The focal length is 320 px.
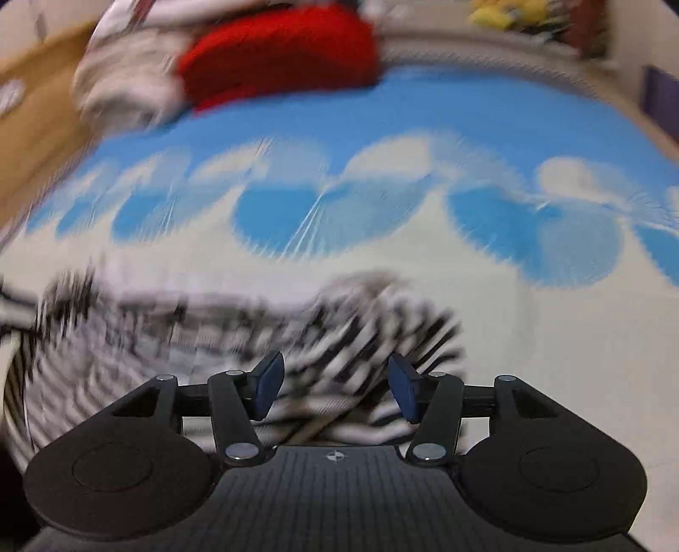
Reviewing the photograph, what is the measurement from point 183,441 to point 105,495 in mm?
23

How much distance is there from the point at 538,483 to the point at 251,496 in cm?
5.2

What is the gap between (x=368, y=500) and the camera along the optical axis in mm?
45

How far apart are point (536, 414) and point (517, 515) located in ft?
0.142

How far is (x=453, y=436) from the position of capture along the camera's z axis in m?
0.063

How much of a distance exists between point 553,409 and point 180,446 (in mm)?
92

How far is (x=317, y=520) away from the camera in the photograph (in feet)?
0.133

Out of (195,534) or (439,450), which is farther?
(439,450)

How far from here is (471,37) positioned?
2.729 feet

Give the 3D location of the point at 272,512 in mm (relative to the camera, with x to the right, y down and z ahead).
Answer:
(-11, 36, 41)

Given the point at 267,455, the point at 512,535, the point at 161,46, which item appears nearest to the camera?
the point at 512,535

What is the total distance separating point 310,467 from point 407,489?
19mm

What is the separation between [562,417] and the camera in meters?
0.063

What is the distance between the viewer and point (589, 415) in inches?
6.68

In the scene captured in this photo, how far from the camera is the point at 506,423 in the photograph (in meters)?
0.066

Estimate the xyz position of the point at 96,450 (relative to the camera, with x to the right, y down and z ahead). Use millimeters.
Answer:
(-53, 34, 46)

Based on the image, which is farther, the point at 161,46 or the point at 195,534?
the point at 161,46

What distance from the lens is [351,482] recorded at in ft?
0.164

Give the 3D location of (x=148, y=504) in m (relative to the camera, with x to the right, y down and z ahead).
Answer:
(-0.033, 0.036, 0.037)

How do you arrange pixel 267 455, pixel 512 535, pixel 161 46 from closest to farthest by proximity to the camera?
pixel 512 535 < pixel 267 455 < pixel 161 46

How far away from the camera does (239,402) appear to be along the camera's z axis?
79 mm

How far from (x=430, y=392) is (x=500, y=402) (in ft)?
0.076
